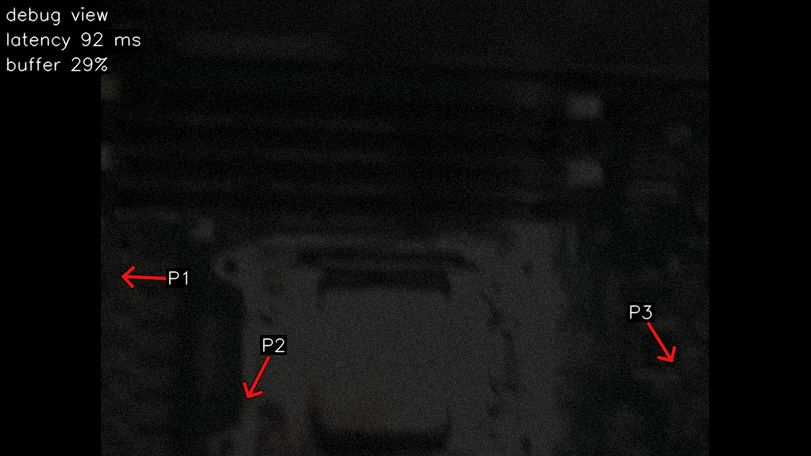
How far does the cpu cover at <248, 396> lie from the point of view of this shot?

19.9 centimeters

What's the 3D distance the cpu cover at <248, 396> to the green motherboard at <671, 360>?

13.8 centimeters

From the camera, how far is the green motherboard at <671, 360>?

22.5 centimeters

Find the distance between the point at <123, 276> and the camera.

19.8 centimeters

